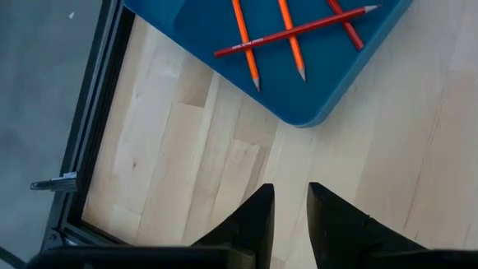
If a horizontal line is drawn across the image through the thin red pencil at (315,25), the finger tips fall below it.
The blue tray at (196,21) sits 0.30m from the gripper's fingertips.
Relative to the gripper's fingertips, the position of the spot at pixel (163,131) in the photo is higher.
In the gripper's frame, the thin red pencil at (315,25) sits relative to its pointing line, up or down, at 0.08m up.
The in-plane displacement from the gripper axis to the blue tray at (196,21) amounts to 0.10m left and 0.09m up.
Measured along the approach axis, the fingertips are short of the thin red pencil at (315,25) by 0.20m.
